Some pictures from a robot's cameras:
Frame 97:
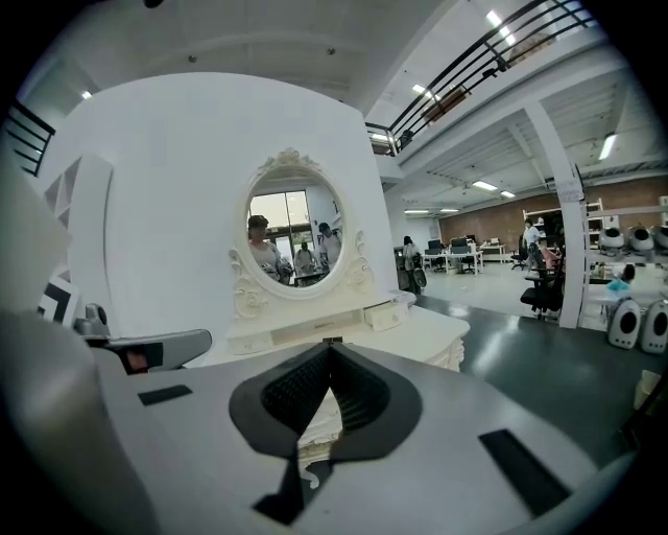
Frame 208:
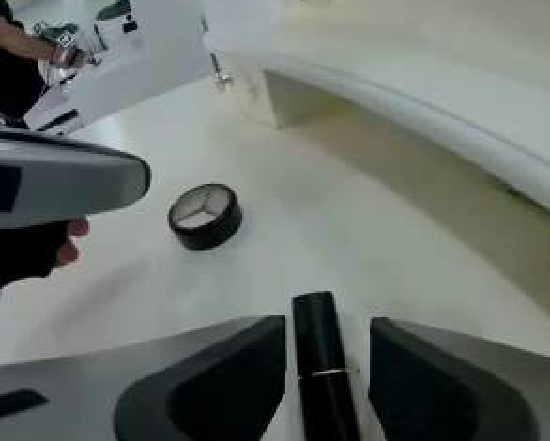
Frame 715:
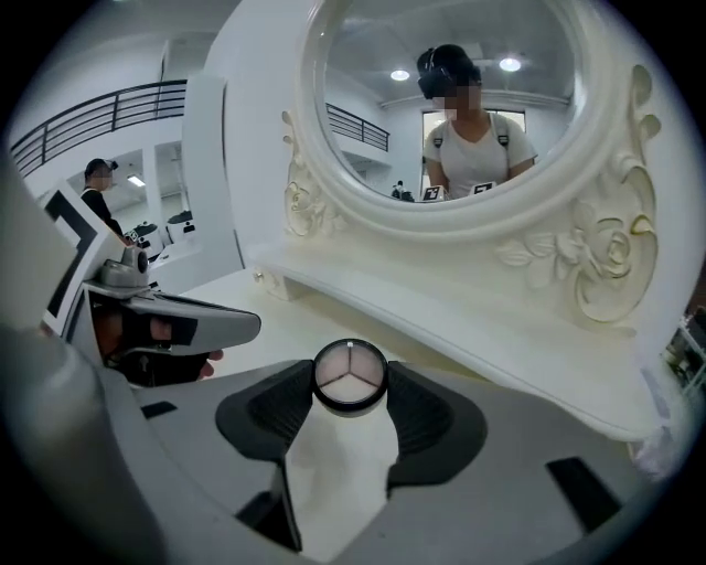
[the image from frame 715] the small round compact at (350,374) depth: 95mm.
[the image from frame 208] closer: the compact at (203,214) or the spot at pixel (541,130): The spot at pixel (541,130).
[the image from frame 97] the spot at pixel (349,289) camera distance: 764mm.
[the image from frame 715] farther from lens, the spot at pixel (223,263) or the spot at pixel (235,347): The spot at pixel (223,263).
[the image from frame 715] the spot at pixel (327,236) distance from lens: 345mm.
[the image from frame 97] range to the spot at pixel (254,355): 510mm.
